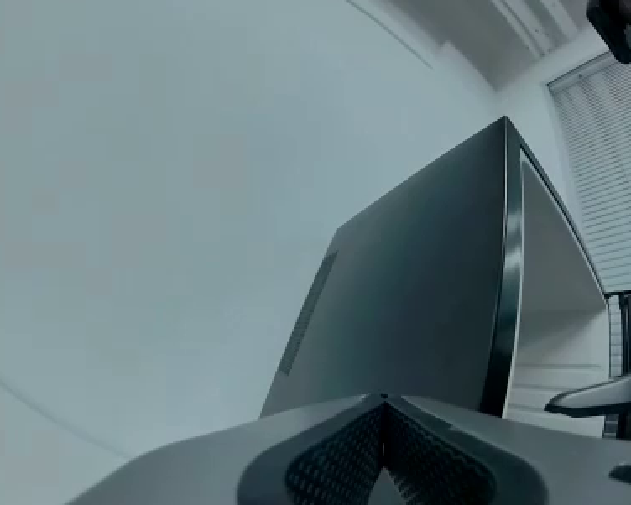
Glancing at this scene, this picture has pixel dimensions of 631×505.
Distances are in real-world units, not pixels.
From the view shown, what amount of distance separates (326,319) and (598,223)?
0.695 meters

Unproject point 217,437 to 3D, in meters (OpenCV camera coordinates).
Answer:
(-0.034, 0.057, 0.069)

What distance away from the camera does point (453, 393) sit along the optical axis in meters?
0.102

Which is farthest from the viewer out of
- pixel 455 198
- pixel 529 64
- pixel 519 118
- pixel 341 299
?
pixel 529 64

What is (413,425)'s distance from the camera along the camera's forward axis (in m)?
0.073

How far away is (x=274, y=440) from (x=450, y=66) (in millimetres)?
1409

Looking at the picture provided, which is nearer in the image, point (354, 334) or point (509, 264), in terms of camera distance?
point (509, 264)

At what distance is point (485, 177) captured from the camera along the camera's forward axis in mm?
161

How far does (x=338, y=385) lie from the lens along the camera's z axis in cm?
20.4

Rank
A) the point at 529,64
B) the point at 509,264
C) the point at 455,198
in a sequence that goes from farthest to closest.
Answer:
the point at 529,64
the point at 455,198
the point at 509,264

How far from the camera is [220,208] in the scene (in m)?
0.428

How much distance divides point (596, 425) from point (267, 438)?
47.7 cm

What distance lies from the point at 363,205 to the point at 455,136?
52.3 centimetres

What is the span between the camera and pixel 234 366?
0.367 m

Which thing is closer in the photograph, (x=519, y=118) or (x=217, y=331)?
(x=217, y=331)

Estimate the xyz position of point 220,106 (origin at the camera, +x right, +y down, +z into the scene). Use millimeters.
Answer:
(-196, -285, 475)

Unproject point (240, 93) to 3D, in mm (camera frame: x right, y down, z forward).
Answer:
(-167, -330, 499)

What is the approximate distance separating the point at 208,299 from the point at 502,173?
0.399m

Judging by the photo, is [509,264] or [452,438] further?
[509,264]

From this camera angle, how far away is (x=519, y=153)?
0.162m

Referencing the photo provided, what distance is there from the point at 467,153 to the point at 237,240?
35.3cm

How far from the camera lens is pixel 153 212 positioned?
389 millimetres

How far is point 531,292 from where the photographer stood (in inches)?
11.83
